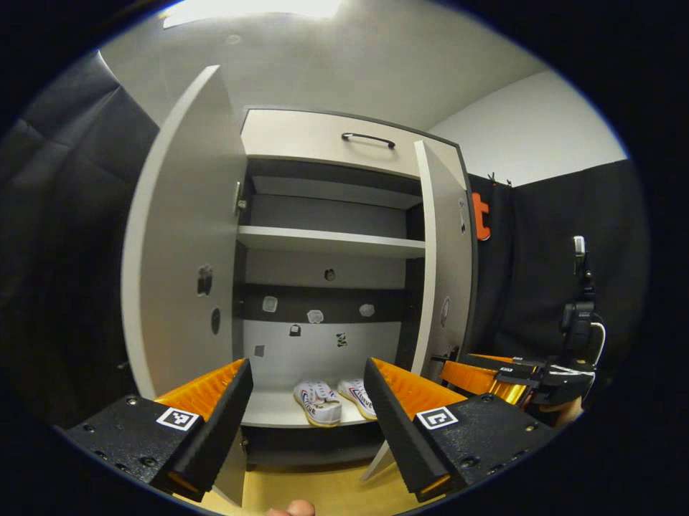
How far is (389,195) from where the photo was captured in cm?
57.6

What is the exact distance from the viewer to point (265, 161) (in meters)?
0.386

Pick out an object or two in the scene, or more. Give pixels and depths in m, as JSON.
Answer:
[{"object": "open shoe cabinet", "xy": [329, 136], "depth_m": 0.402}]

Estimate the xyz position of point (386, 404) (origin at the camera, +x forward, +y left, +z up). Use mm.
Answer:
(91, -24, -82)

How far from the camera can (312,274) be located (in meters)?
0.632

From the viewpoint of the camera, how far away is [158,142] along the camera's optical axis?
0.345 ft

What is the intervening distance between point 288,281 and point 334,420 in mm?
422

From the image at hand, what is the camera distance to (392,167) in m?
0.432

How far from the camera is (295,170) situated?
1.430 feet

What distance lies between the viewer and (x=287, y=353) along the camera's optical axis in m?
0.611

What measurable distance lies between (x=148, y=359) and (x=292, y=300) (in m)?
0.523

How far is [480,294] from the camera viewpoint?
38.16 inches

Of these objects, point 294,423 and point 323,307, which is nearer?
point 294,423

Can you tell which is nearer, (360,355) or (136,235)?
(136,235)

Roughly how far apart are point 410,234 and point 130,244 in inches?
28.21

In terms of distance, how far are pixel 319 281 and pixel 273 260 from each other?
14.6 cm

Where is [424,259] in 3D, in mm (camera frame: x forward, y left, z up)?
(627, -229, -3)

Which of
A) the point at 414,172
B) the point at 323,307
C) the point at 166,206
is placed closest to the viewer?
the point at 166,206
